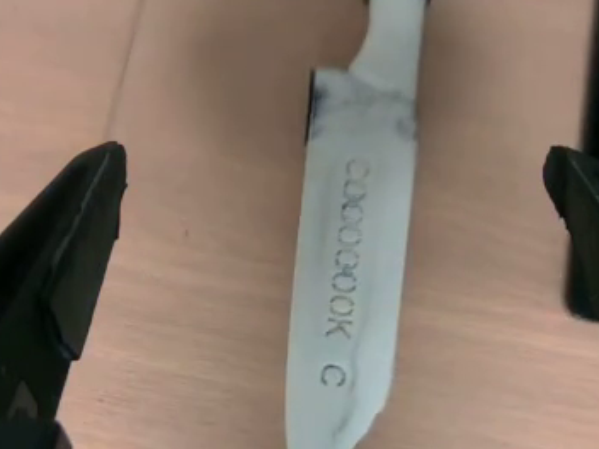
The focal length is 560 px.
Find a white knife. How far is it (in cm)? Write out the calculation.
Location: (363, 142)
Edge pixels: (307, 163), (412, 173)
Apparent span = sqrt((412 - 307)^2 + (173 - 163)^2) = 105 px
Real span: about 4.1 cm
Distance from the camera = focal length * real span / apparent span = 560 * 4.1 / 105 = 21.9 cm
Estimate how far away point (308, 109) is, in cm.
22.8
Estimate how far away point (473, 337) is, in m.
0.219
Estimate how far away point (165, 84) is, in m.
0.236
